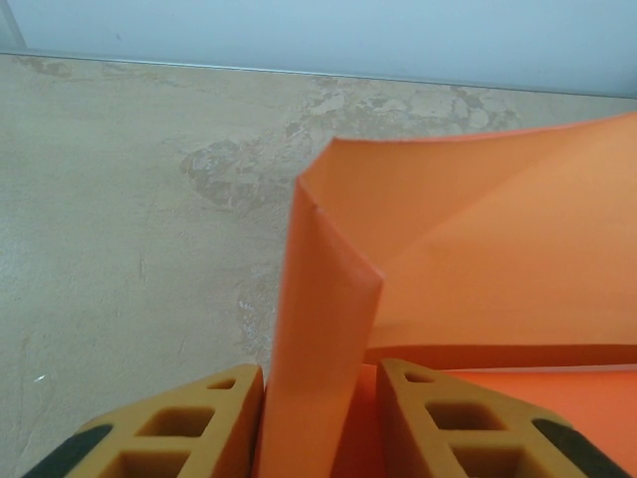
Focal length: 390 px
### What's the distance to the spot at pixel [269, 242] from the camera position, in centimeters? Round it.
In this image, the depth of the spot at pixel [269, 242] is roughly 29 cm.

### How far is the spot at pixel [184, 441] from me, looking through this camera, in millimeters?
The range from the camera to the spot at pixel [184, 441] is 60 mm.

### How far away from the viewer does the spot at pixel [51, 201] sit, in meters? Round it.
The estimated depth of the spot at pixel [51, 201] from the camera is 0.28 m.

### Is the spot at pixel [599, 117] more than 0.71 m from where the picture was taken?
No

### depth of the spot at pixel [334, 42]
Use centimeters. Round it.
From where the picture was taken, the spot at pixel [334, 42] is about 48 cm away.

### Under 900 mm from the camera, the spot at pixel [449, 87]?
Yes

